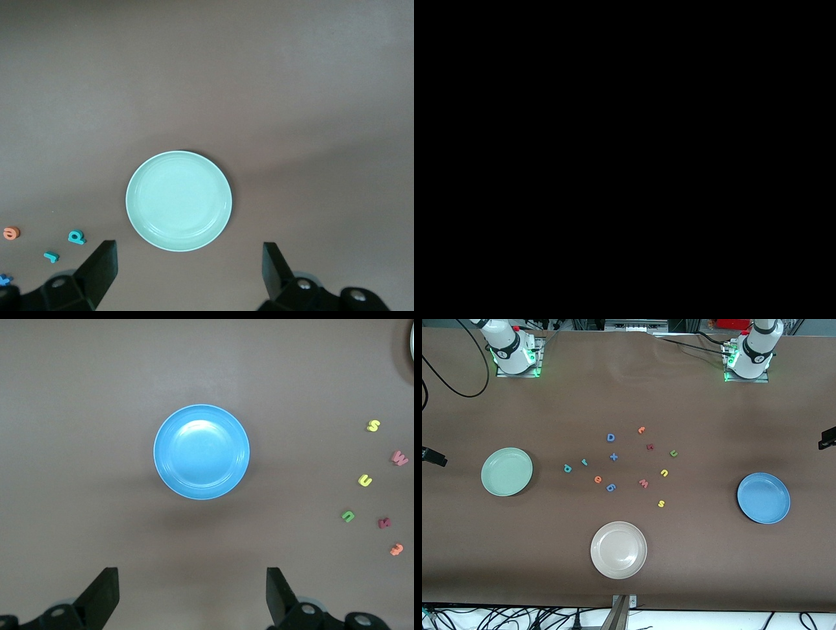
hmm, the green plate at (178, 201)... left of my hand or right?
=> left
